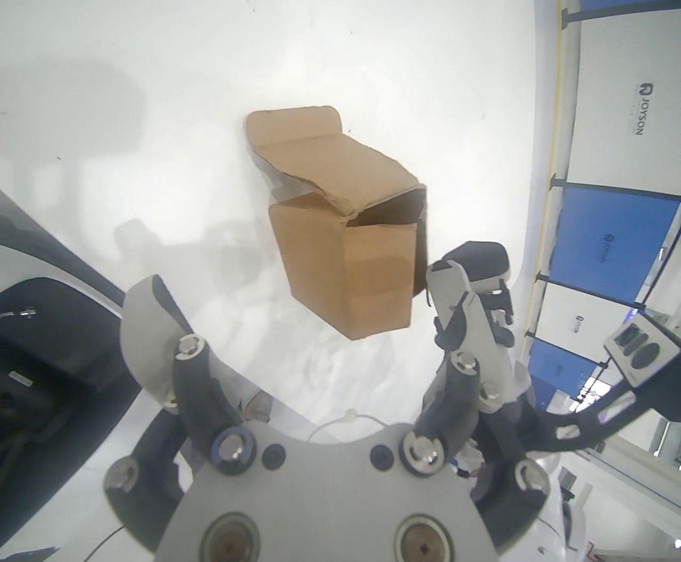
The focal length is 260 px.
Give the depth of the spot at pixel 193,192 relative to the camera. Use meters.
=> Roughly 0.154 meters from the viewpoint.
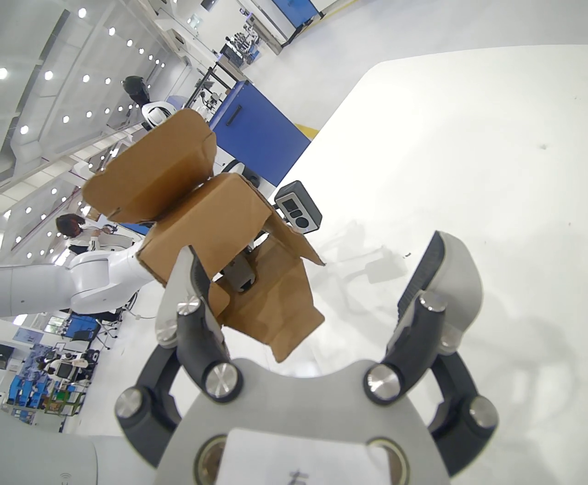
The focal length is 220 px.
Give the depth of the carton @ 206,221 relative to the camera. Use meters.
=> Roughly 0.137 meters from the viewpoint.
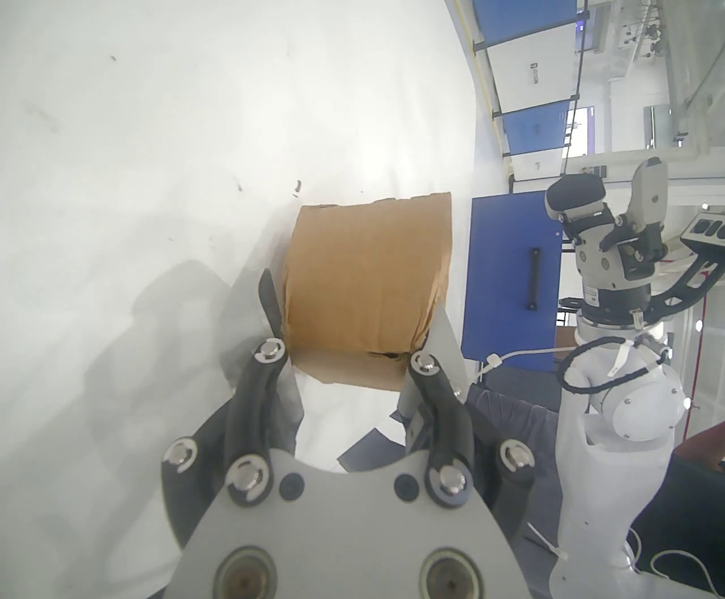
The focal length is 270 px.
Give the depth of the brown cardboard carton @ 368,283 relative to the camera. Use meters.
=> Roughly 0.122 meters from the viewpoint.
